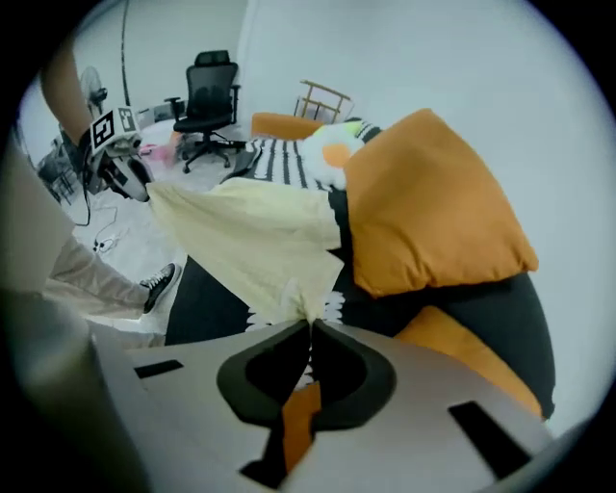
Where along the depth axis is the spot at pixel (321,143), counting from the camera (mm)? -> 620 mm from the camera.
distance camera the spot at pixel (267,234)
[mm] -> Around 322 mm.
Next, the distance between the spot at pixel (318,127) and the spot at pixel (332,158). [mm] -> Around 529 mm, point to point.
What's farther from the viewpoint: the spot at pixel (291,324) or the spot at pixel (318,127)? -> My answer is the spot at pixel (318,127).
I'd like to know the distance between the spot at pixel (395,231) and the spot at pixel (267,234). [mm] -> It comes to 279 mm.
does the spot at pixel (414,224) sit further than 400 mm away from the lens
Return a boolean. -> False
Please tell me the depth of the spot at pixel (332,158) as seen from the camera. [mm] -> I'd say 602 mm.
